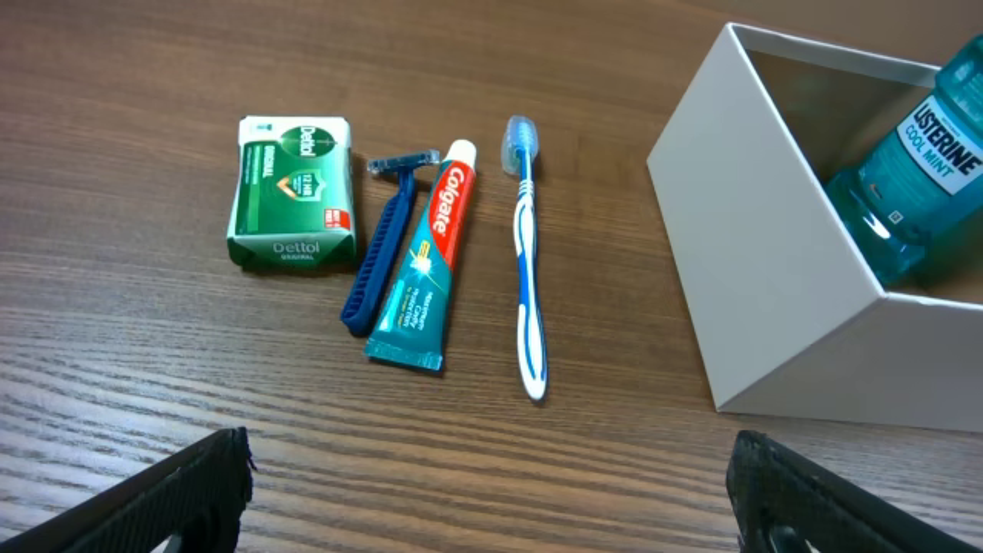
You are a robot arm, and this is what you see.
Input: is the toothbrush at column 519, row 143 left of the jaws
Options: No | Yes
Output: No
Input: In the gripper frame, what's the up/down move from the current aim to the toothbrush at column 519, row 143?
Output: up: 1.2 cm
Input: Determine how far the end effector tips are from the toothpaste tube at column 404, row 344.
Options: 13.6 cm | 25.0 cm
Output: 13.6 cm
